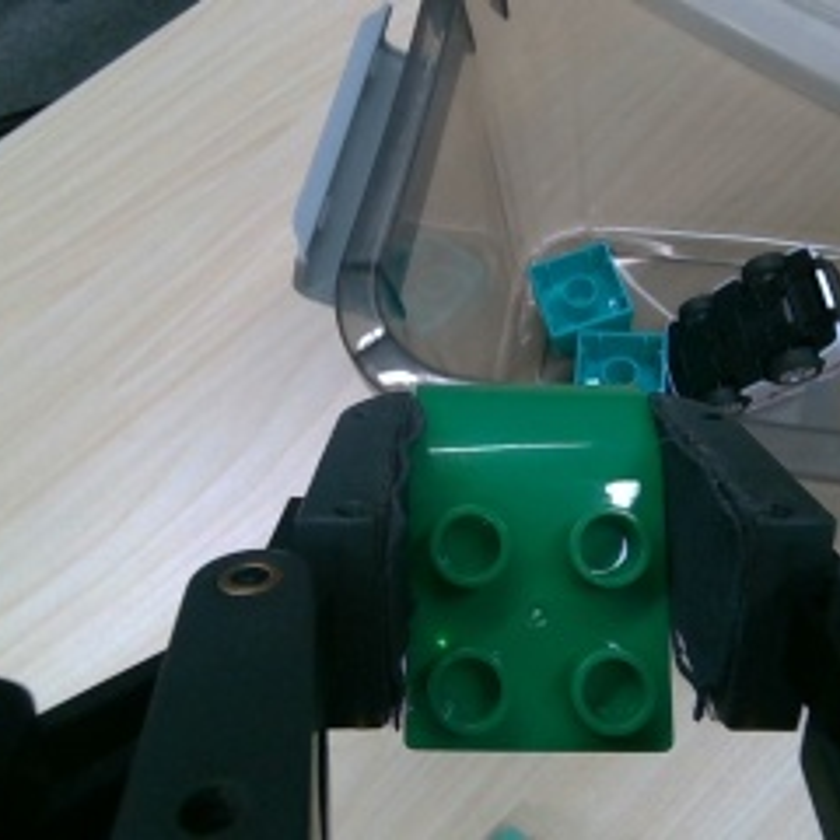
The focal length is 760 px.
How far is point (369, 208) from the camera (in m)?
0.189
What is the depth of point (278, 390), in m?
0.319
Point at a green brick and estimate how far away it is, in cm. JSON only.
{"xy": [540, 649], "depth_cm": 9.2}
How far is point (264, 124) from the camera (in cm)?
38.0
